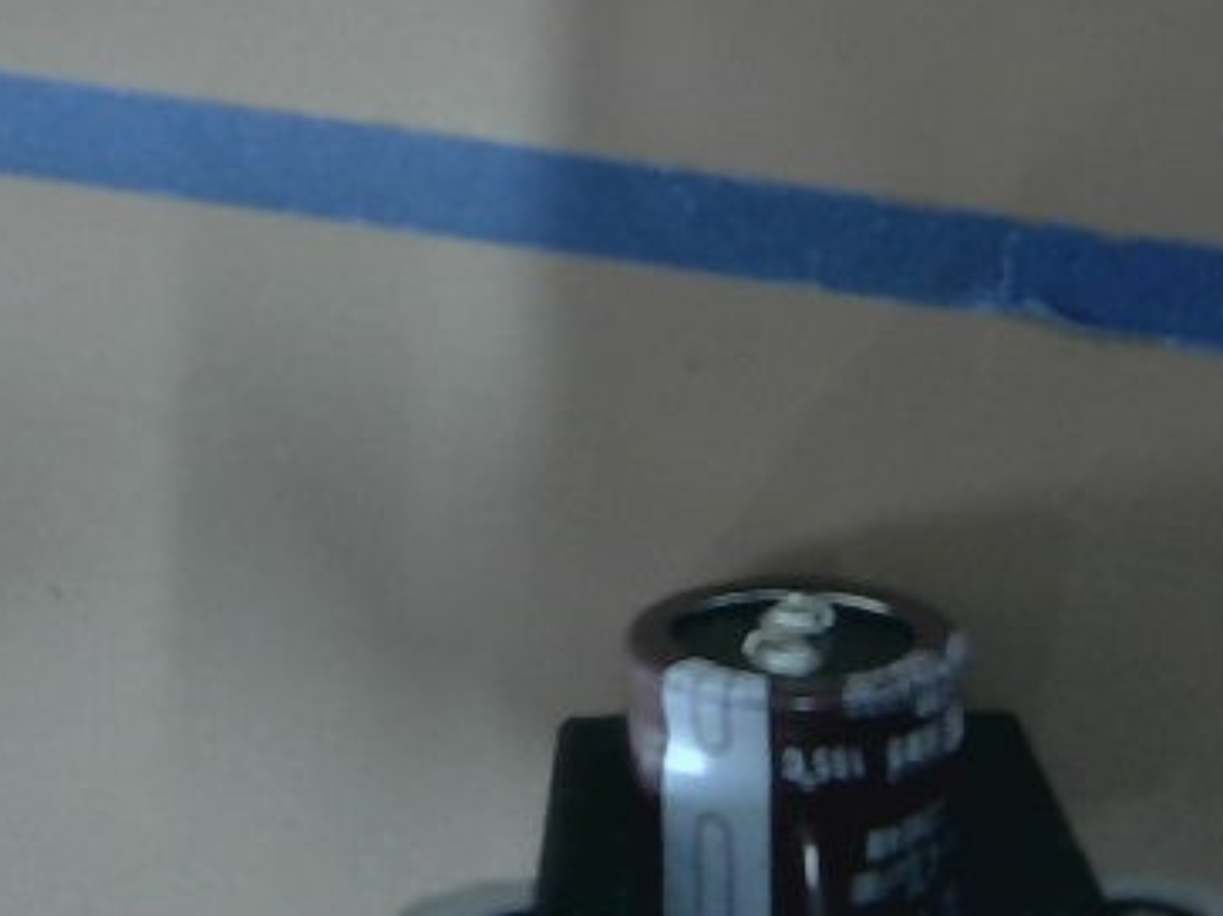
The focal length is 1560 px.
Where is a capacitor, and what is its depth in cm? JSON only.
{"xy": [793, 702], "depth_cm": 13.0}
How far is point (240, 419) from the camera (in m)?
0.155
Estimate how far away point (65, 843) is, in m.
0.161
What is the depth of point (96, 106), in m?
0.152
